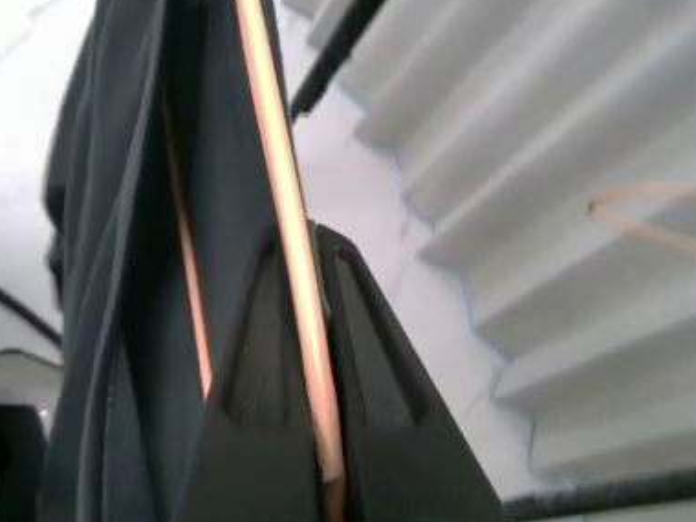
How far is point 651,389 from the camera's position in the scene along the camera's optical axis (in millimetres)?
1306

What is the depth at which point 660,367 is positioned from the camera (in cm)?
127.6

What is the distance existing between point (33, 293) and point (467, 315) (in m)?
1.081

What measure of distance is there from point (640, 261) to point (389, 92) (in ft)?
2.440

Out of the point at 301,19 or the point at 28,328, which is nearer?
the point at 28,328

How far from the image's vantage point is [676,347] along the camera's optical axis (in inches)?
48.55

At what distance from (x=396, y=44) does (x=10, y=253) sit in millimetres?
1141

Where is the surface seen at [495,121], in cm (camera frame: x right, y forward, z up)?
(34.1, 146.8, 33.2)

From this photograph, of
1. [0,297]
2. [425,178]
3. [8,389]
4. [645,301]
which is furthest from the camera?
[425,178]

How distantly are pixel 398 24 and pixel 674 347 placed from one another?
1019 millimetres

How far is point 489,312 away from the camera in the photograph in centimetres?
156.5

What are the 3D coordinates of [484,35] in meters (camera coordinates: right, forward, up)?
(0.314, 1.449, 0.532)

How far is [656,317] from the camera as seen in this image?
1.250 metres

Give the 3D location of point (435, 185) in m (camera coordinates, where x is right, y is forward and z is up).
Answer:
(0.226, 1.652, 0.205)

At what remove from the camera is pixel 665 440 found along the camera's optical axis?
4.219ft

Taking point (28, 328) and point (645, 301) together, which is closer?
point (28, 328)

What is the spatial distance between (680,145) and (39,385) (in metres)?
1.196

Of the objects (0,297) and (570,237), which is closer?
(0,297)

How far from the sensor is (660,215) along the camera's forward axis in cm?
121.0

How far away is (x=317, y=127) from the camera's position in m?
1.698

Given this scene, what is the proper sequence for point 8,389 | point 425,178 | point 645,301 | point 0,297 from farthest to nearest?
point 425,178
point 645,301
point 0,297
point 8,389

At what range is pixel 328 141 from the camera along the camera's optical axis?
1.698 meters

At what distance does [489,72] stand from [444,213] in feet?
1.271
